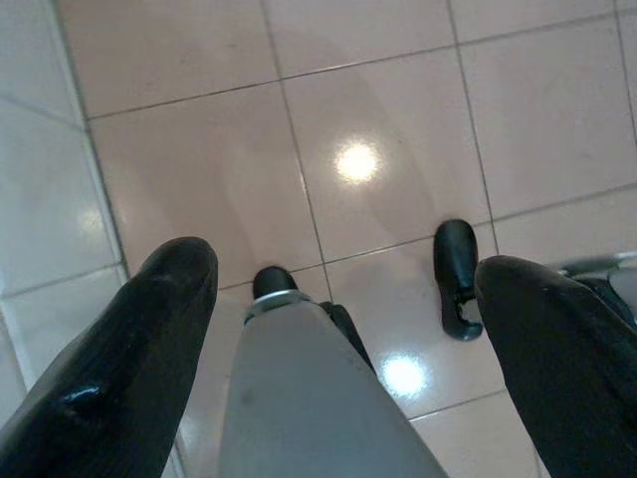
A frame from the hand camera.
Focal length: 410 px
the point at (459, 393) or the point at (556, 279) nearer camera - The point at (556, 279)
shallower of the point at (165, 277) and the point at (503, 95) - The point at (165, 277)
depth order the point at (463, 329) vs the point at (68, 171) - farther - The point at (463, 329)
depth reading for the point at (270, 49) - 59.5 cm
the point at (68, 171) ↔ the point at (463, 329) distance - 60.7 cm
